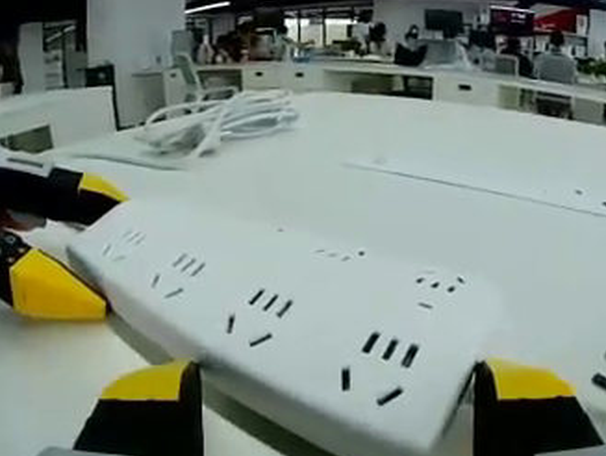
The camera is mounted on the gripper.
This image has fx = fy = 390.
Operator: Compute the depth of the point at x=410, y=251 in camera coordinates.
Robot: ~0.22 m
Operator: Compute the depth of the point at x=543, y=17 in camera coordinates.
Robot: ~4.19 m
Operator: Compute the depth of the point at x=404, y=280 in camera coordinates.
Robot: ~0.14 m
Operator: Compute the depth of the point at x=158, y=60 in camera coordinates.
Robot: ~4.01 m
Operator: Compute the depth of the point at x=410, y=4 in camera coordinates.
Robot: ~4.64 m
